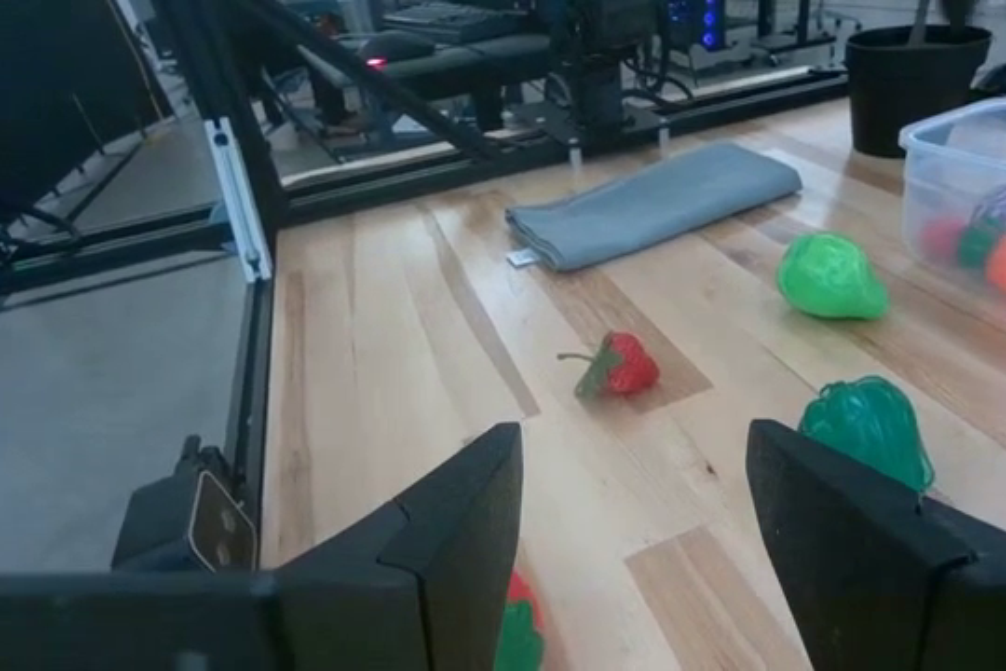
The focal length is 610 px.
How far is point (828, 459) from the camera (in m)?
0.087
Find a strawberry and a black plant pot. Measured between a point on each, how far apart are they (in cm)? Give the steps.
Strawberry: at (621, 373), depth ≈ 31.2 cm
Black plant pot: at (910, 81), depth ≈ 52.5 cm
Difference in the image plane ≈ 36.2 cm
Depth difference = 52.5 - 31.2 = 21.3 cm
Distance = sqrt(difference in the image plane^2 + depth difference^2) = sqrt(36.2^2 + 21.3^2) = 42.0 cm
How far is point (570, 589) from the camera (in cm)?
23.4
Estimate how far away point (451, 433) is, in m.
0.316
